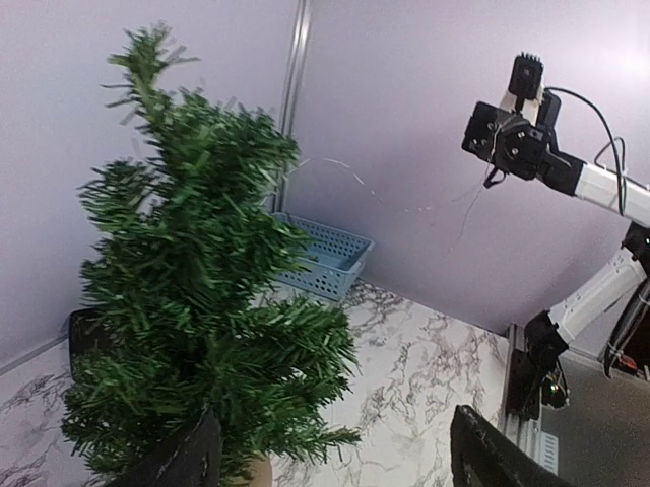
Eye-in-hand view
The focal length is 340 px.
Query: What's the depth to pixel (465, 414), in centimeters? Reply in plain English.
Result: 8.3 cm or so.
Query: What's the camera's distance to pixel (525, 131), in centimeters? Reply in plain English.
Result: It's 32.5 cm away.
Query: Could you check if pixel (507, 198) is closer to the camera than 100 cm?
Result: yes
